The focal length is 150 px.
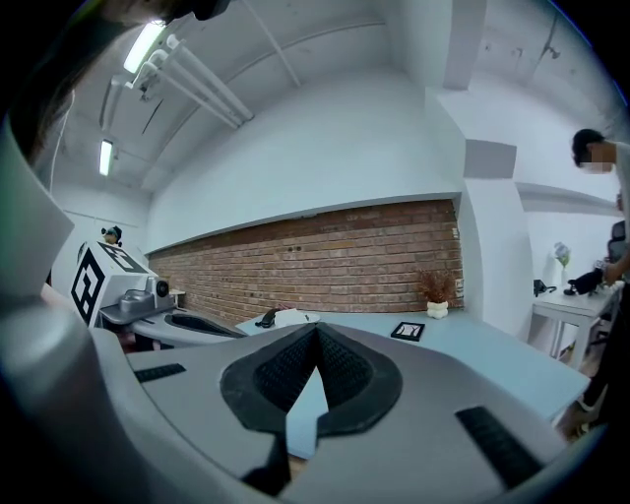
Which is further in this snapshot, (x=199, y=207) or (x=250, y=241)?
(x=199, y=207)

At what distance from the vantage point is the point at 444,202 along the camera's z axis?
752mm

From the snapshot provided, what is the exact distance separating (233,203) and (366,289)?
1.289 m

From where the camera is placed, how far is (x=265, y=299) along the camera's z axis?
44.01 inches

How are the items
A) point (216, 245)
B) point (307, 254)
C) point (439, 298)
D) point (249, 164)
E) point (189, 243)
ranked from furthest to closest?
1. point (189, 243)
2. point (216, 245)
3. point (249, 164)
4. point (307, 254)
5. point (439, 298)

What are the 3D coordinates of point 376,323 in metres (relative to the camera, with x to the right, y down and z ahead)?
(0.297, 0.364, 0.676)

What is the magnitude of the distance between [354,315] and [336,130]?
1.296 m

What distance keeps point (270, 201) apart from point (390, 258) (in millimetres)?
916

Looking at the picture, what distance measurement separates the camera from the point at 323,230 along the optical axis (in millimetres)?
1018

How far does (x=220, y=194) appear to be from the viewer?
4.261 feet

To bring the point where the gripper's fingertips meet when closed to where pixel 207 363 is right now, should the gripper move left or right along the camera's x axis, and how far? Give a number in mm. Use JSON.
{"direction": "left", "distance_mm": 38}

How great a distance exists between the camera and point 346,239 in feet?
3.133

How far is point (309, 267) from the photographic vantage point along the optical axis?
1022mm

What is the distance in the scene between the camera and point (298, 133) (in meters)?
1.046

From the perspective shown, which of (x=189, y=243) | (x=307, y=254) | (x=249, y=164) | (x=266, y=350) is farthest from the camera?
(x=189, y=243)

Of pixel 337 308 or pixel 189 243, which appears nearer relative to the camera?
pixel 337 308

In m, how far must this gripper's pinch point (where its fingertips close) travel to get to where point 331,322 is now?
0.726

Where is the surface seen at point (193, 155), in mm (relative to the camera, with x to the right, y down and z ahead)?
(-2107, -1636, 1821)

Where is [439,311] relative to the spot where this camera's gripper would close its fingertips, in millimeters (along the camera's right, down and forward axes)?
(616, 249, 481)

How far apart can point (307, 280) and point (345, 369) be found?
96.1cm

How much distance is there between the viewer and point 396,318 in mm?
705

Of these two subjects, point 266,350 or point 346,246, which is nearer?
point 266,350

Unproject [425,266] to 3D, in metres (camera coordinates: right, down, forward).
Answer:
(0.645, 0.090, 0.769)

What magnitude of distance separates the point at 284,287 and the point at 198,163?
2.257 m

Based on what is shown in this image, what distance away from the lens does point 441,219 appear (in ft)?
2.480

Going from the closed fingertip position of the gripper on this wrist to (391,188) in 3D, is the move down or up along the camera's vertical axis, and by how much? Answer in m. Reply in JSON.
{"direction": "up", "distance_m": 0.411}

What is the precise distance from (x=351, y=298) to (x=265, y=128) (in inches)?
68.99
